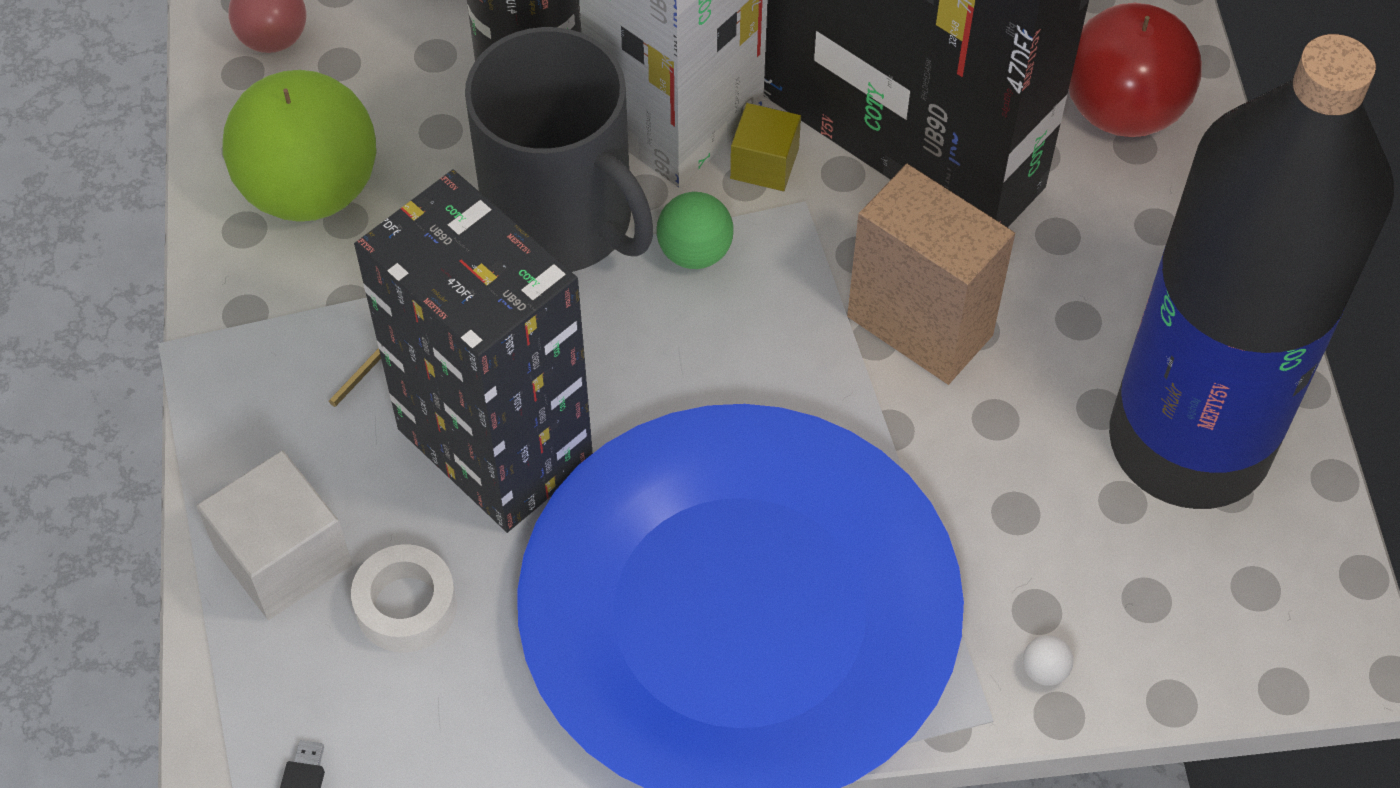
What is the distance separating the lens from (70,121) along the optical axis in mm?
2246

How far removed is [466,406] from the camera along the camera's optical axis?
3.426 ft

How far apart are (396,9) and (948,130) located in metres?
0.359

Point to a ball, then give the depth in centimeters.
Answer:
[1048,660], 107.2 centimeters

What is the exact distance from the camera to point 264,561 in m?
1.067

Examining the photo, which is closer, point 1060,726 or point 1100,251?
point 1060,726

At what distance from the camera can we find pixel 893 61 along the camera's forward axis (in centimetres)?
116.8

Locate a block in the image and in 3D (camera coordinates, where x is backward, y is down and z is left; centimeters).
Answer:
(275,534), at (-107.5, 6.9, 21.0)

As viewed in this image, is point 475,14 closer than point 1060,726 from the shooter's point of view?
No

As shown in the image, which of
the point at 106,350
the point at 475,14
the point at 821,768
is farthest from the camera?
the point at 106,350

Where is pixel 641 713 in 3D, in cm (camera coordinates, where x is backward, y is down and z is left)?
(-107.2, 15.7, 2.9)

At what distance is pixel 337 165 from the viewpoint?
1185mm

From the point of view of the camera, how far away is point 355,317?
120.1 cm

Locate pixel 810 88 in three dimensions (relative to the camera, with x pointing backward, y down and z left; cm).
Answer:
(-124.2, -17.4, -6.3)

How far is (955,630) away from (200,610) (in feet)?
1.258

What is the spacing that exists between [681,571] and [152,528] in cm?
101.7

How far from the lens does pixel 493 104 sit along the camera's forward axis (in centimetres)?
119.1

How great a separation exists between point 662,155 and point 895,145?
13.2 centimetres

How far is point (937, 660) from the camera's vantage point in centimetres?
107.6
